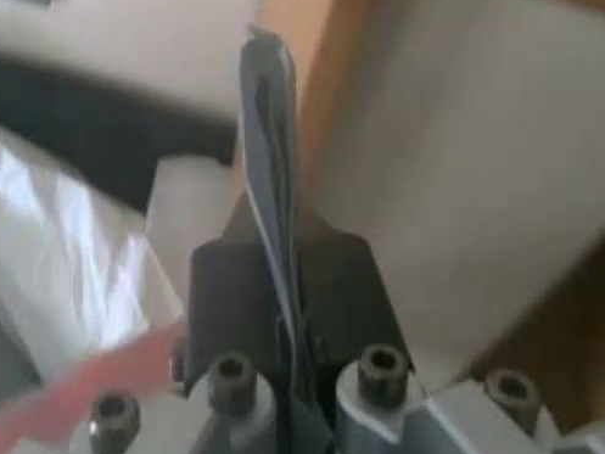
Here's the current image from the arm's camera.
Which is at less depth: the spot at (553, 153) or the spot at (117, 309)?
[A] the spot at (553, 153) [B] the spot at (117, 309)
A

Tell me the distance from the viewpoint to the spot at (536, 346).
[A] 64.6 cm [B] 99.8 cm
A

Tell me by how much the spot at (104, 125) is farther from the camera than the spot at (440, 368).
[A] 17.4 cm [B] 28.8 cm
B

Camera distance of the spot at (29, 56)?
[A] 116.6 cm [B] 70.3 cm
B

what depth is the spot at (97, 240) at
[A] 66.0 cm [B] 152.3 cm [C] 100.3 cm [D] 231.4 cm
A

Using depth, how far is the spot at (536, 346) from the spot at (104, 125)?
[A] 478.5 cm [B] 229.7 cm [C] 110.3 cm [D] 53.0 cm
D

